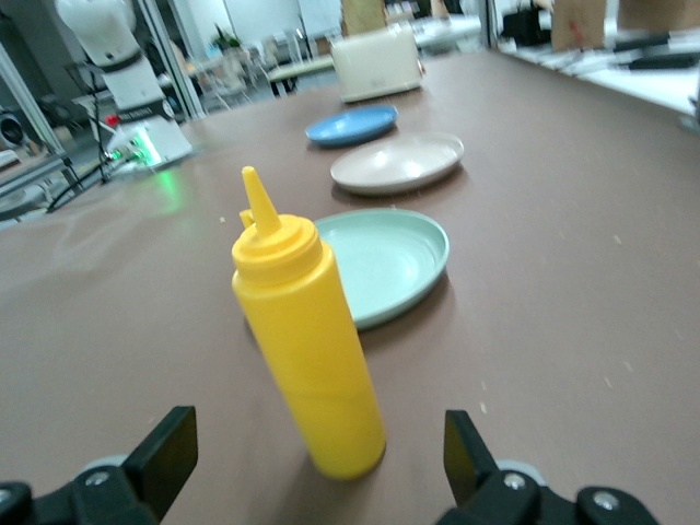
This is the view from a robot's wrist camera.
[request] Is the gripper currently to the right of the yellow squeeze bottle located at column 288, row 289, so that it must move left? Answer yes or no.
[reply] Yes.
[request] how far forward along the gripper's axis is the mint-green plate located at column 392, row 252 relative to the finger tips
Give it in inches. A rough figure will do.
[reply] The forward offset of the mint-green plate located at column 392, row 252 from the gripper's fingertips along the tool axis is 11 inches.
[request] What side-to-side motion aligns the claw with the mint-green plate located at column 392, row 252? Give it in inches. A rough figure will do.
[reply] Lining my fingers up with the mint-green plate located at column 392, row 252 takes a sideways move of 2 inches to the right.
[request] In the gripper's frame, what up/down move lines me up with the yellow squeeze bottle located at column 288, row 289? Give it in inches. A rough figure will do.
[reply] For the arm to point straight at the yellow squeeze bottle located at column 288, row 289, its up/down shift in the tool frame is 2 inches up.
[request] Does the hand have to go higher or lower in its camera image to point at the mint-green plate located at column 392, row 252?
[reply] In my own camera frame, to point at the mint-green plate located at column 392, row 252 I have to go up.
